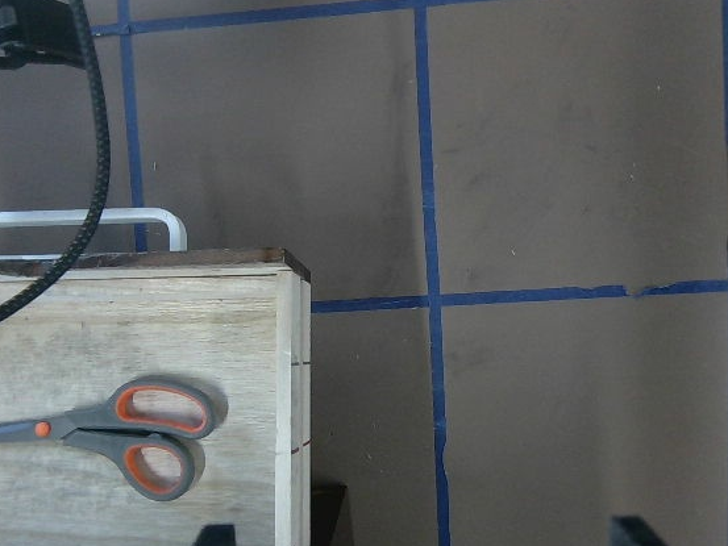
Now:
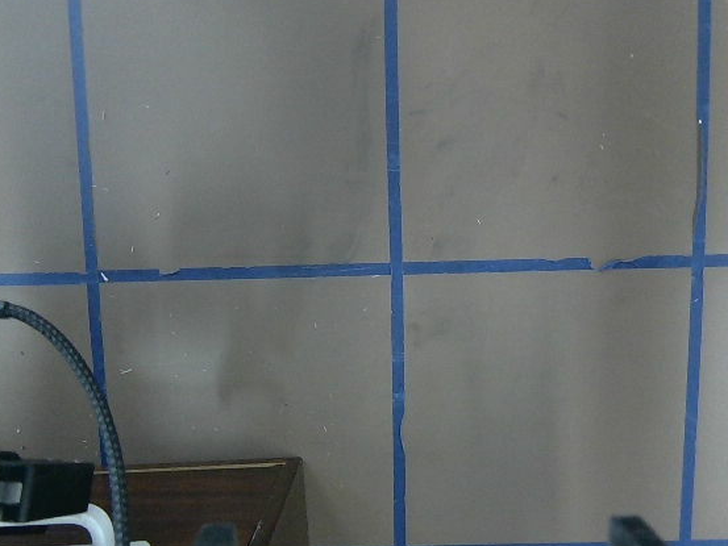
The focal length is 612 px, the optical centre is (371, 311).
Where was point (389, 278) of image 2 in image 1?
[427, 310]
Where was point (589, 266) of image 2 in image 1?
[624, 293]
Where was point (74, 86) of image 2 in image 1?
[129, 139]
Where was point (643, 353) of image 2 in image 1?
[682, 377]
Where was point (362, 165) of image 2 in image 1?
[399, 202]
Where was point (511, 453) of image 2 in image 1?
[553, 479]
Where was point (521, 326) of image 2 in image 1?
[559, 354]
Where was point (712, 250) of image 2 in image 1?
out of view
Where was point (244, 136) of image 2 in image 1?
[286, 179]
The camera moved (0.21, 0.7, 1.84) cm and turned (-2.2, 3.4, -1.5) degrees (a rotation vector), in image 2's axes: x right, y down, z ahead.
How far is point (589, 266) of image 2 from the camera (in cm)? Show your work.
In image 1: (624, 293)
Lens distortion: small
Without the rotation = (624, 293) rotated by (2.2, -3.4, 1.5) degrees = (583, 276)
Disparity in y = 276 - 266 = 10 px
Pixels from centre = 276 - 311 = -35 px
Depth = (focal length * move down - pixels from centre * move ahead) / disparity = (612 * 0.7 - (-35) * 1.84) / 10 = (428.4 - (-64.4)) / 10 = 492.8 / 10 = 49.3 cm
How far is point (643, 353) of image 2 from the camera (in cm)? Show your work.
In image 1: (682, 377)
Lens distortion: small
Without the rotation = (682, 377) rotated by (2.2, -3.4, 1.5) degrees = (635, 359)
Disparity in x = 635 - 643 = -8 px, too small to triangulate
Depth ≈ 49.1 cm
